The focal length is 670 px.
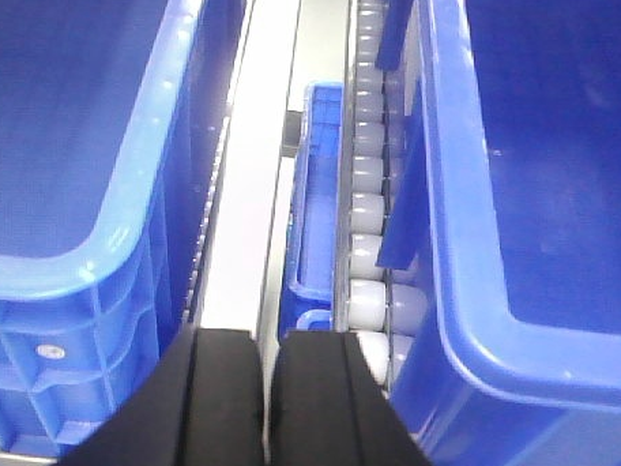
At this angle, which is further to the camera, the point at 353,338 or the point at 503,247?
the point at 503,247

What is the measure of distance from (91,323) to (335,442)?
0.158 metres

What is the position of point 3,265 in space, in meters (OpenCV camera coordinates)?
(-0.095, 0.010, 0.202)

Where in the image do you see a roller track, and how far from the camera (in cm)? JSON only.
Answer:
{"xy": [365, 203], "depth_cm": 48.0}

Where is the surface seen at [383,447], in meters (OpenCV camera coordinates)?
(0.009, 0.028, 0.091)

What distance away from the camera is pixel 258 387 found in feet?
0.335

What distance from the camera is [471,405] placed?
251mm

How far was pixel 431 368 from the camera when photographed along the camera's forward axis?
0.912ft

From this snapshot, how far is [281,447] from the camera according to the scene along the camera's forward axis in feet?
0.291

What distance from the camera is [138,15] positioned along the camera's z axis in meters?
0.549

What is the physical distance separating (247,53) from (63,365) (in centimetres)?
28.2

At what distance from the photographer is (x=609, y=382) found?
205mm

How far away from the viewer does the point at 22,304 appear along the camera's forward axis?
0.708 feet

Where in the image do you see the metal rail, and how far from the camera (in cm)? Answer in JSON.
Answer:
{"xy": [239, 243], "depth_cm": 36.9}

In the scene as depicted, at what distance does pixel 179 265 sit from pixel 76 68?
21.9 centimetres

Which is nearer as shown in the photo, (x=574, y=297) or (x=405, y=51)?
(x=574, y=297)

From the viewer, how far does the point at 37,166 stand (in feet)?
1.437

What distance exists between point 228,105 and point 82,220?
0.390 ft

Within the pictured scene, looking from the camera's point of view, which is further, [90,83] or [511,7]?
[511,7]
